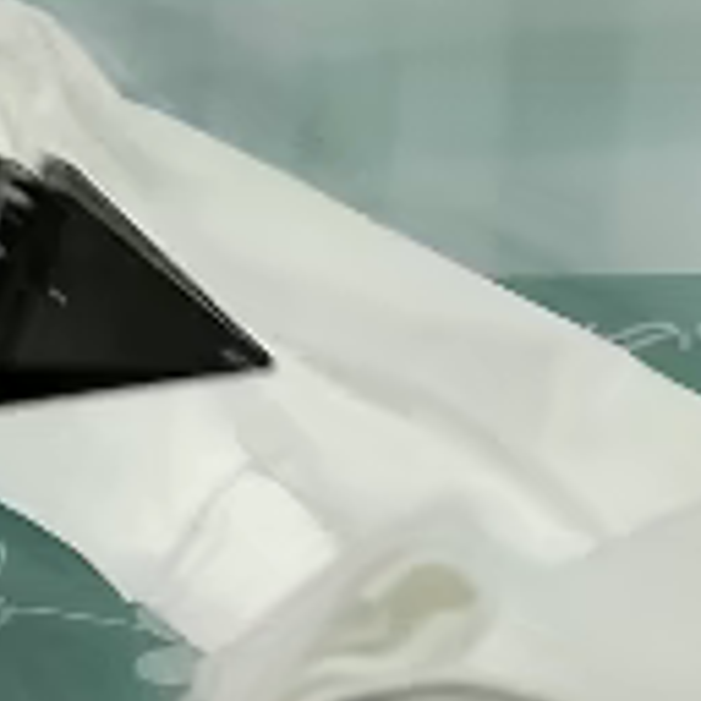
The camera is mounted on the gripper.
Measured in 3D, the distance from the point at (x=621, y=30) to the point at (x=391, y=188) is 8.8 cm.
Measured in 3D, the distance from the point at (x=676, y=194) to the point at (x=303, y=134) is 13.4 cm.
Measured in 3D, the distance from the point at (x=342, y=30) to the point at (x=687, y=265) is 14.9 cm.
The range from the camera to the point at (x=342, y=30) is 46.2 cm.
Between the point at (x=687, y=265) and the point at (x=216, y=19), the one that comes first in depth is the point at (x=687, y=265).
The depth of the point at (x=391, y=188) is 45.0 cm.
